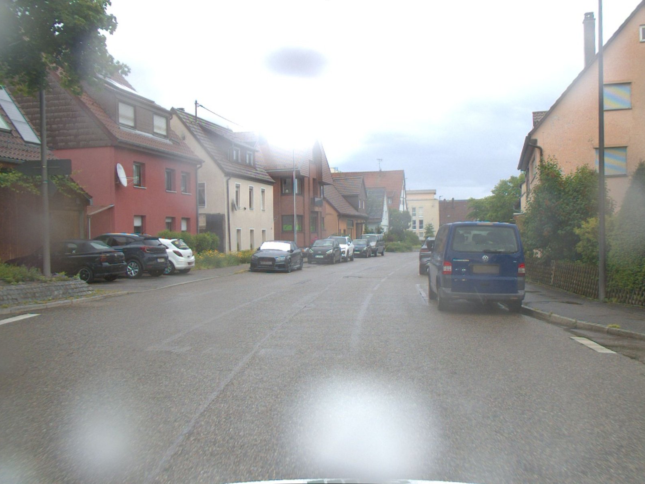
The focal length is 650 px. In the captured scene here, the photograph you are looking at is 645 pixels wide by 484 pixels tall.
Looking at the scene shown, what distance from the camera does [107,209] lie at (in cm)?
2876

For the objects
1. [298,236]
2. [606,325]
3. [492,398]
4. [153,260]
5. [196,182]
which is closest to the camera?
[492,398]

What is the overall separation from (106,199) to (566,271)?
1947cm

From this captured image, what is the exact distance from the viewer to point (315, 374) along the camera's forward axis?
298 inches

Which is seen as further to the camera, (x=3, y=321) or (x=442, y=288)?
(x=442, y=288)

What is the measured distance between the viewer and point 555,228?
19.8 metres

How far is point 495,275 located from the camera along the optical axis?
13988 mm

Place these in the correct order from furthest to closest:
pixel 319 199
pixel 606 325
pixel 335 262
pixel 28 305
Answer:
1. pixel 319 199
2. pixel 335 262
3. pixel 28 305
4. pixel 606 325

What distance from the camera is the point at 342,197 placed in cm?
7849

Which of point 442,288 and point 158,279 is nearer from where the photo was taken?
point 442,288

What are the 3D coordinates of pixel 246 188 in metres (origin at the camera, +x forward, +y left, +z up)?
(43.42, 5.06, 3.42)

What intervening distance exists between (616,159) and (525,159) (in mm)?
8107

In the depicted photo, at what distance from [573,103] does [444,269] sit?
661 inches

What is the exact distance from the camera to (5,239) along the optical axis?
22493mm

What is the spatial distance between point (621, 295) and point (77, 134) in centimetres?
2329

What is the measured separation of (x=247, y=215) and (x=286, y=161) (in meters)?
12.7

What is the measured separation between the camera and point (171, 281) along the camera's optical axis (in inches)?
908

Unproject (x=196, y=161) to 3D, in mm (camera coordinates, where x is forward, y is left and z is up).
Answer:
(35340, 6837, 4157)

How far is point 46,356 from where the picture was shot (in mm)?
8535

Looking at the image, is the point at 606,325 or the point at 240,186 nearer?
the point at 606,325

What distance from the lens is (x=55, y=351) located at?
908 cm

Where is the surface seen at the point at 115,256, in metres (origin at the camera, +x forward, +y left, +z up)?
(21.44, 6.80, -0.46)

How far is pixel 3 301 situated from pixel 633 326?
11787 mm
